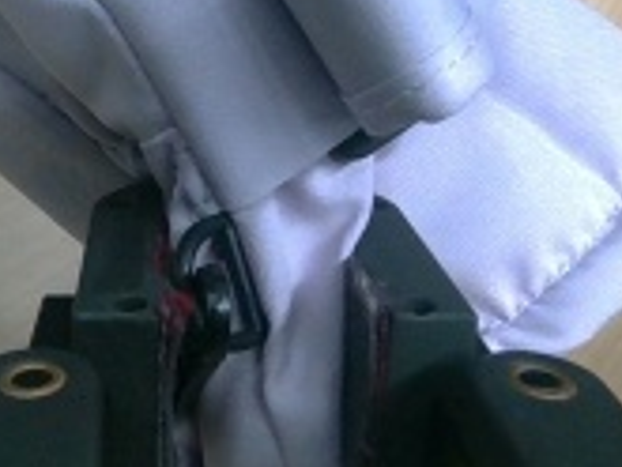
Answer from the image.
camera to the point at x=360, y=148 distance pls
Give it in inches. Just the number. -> 3.6
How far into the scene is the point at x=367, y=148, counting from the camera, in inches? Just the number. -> 3.6
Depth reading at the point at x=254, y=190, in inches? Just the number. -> 3.5
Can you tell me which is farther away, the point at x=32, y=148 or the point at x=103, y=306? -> point at x=32, y=148
